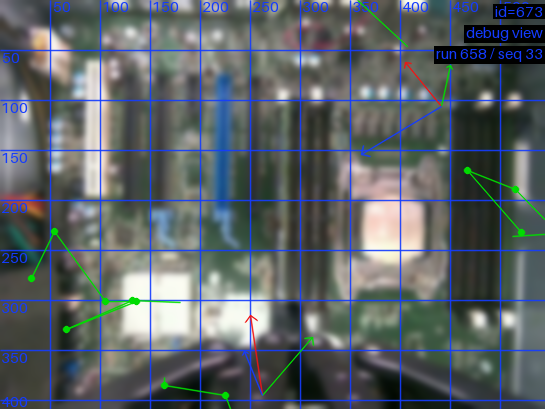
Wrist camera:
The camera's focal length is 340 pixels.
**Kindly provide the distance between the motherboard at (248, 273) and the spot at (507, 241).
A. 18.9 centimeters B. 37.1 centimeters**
A.

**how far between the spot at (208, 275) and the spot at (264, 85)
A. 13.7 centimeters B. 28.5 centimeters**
A.

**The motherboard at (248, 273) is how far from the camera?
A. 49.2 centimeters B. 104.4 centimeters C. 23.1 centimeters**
C.

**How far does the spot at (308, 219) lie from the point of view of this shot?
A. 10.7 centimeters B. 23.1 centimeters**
B.

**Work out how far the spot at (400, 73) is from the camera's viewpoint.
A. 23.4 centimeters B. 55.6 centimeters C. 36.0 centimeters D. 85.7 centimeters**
A.

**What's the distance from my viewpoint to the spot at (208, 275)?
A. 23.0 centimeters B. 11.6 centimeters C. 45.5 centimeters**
A.

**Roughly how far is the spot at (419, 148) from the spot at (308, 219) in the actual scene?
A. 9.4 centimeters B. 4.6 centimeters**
A.

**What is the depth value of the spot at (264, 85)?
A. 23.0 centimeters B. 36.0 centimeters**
A.

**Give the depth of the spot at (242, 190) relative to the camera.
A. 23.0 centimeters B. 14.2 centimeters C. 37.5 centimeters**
A.

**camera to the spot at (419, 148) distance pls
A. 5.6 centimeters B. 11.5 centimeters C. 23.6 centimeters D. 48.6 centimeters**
C.

